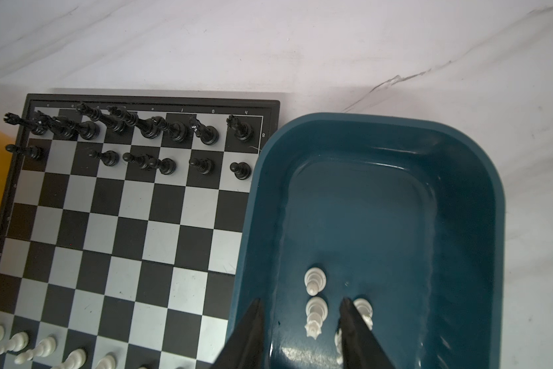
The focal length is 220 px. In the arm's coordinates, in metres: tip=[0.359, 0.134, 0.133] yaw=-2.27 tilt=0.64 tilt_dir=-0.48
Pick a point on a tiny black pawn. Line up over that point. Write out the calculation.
Tiny black pawn: pixel (240, 169)
Where the gripper would land: (317, 261)
Gap right in the picture ≈ -0.063 m
Gap up in the picture ≈ 0.079 m
Picture right, in the arm's axes = (cos(yaw), sin(yaw)) = (cos(-2.27), sin(-2.27)) = (-0.644, -0.765)
Picture up, in the arm's axes = (-sin(yaw), cos(yaw)) = (0.765, -0.644)
Move = gap right × picture right + gap up × picture up = -0.063 × (-0.644, -0.765) + 0.079 × (0.765, -0.644) = (0.101, -0.003) m
New position = tip + move = (0.359, 0.134) + (0.101, -0.003) = (0.460, 0.131) m
Distance to move = √(0.101² + (-0.003)²) = 0.101 m
Lined up before moving (within 0.02 m)? 0.101 ≥ 0.02, so no
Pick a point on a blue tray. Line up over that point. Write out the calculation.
Blue tray: pixel (377, 196)
Where the gripper would land: (317, 261)
Gap right in the picture ≈ 0.057 m
Gap up in the picture ≈ 0.056 m
Picture right, in the arm's axes = (cos(yaw), sin(yaw)) = (cos(-2.27), sin(-2.27)) = (-0.644, -0.765)
Picture up, in the arm's axes = (-sin(yaw), cos(yaw)) = (0.765, -0.644)
Move = gap right × picture right + gap up × picture up = 0.057 × (-0.644, -0.765) + 0.056 × (0.765, -0.644) = (0.006, -0.080) m
New position = tip + move = (0.359, 0.134) + (0.006, -0.080) = (0.365, 0.054) m
Distance to move = √(0.006² + (-0.080)²) = 0.080 m
Lined up before moving (within 0.02 m)? 0.080 ≥ 0.02, so no
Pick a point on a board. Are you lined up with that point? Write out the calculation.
Board: pixel (117, 243)
Where the gripper would land: (317, 261)
Gap right in the picture ≈ -0.201 m
Gap up in the picture ≈ 0.015 m
Picture right, in the arm's axes = (cos(yaw), sin(yaw)) = (cos(-2.27), sin(-2.27)) = (-0.644, -0.765)
Picture up, in the arm's axes = (-sin(yaw), cos(yaw)) = (0.765, -0.644)
Move = gap right × picture right + gap up × picture up = -0.201 × (-0.644, -0.765) + 0.015 × (0.765, -0.644) = (0.141, 0.144) m
New position = tip + move = (0.359, 0.134) + (0.141, 0.144) = (0.500, 0.278) m
Distance to move = √(0.141² + 0.144²) = 0.202 m
Lined up (within 0.02 m)? 0.202 ≥ 0.02, so no
